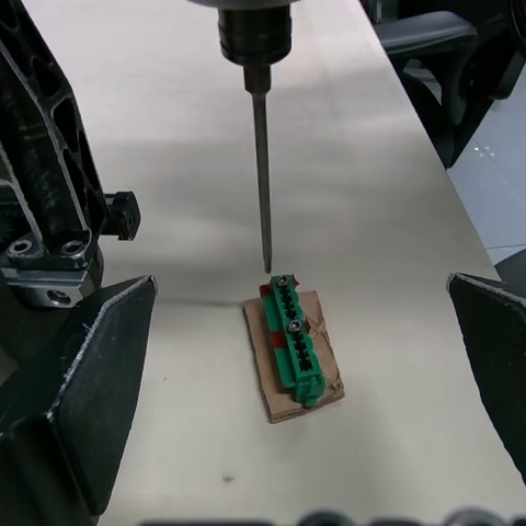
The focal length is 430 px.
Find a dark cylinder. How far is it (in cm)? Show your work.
Pixel: (255, 35)
Opposite edges: (220, 39), (290, 34)
Size in the image = √((290 − 220)² + (39 − 34)²) = 70 px
Real size ≈ 1.7 cm
Distance from the camera = focal length × real size / size in the image = 430 × 1.7 / 70 = 10.4 cm
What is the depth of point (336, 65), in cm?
33.4
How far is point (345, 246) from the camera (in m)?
0.198
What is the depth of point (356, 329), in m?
0.167
